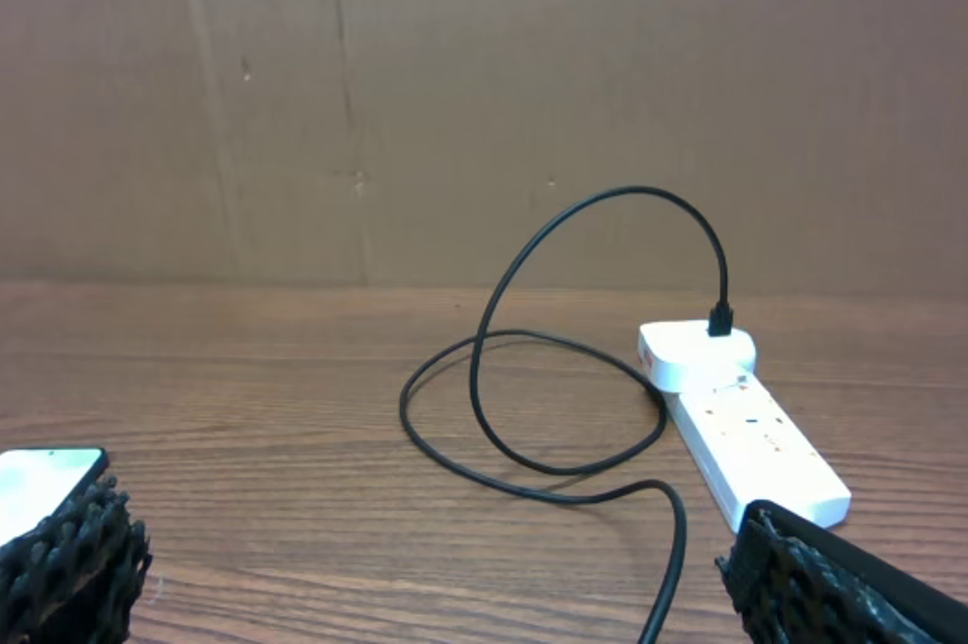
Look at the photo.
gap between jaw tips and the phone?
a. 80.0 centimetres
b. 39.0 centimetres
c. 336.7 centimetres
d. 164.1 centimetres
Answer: b
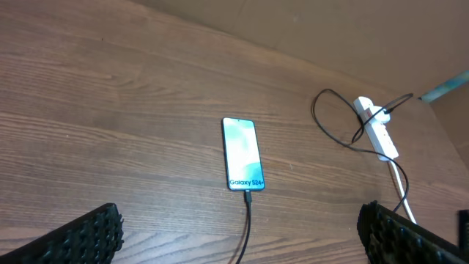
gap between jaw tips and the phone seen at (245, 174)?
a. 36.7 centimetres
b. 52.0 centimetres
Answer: a
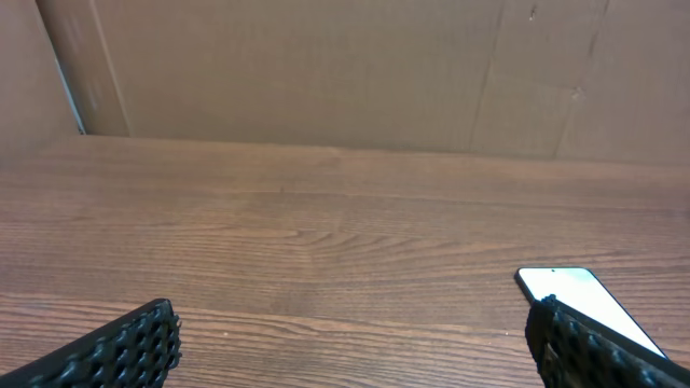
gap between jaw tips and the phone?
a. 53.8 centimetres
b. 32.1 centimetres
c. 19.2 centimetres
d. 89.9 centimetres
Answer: b
